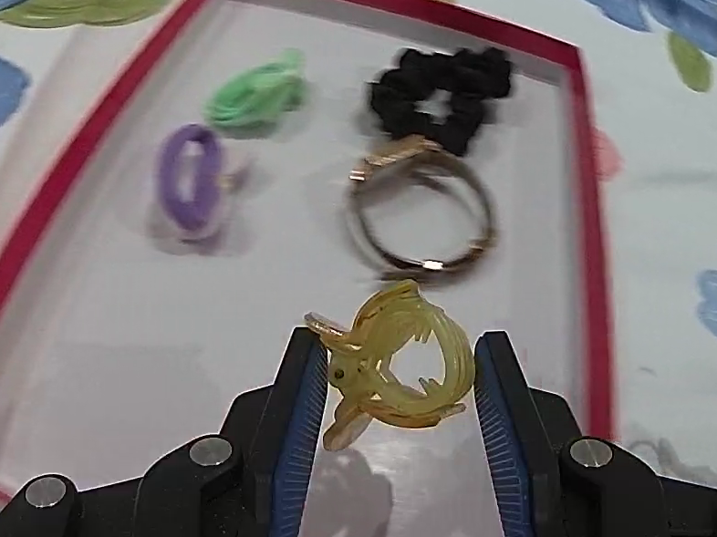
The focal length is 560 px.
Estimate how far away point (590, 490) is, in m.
0.071
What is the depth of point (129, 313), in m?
0.181
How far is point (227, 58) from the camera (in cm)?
26.9
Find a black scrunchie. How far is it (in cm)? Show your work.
Position in the image: (472, 79)
Edge pixels: (369, 105), (487, 101)
Span in the image = sqrt((487 - 369)**2 + (105 - 101)**2) = 118 px
Actual span ~ 5.7 cm
Distance from the camera = focal length * actual span / span in the image = 560 * 5.7 / 118 = 27.1 cm
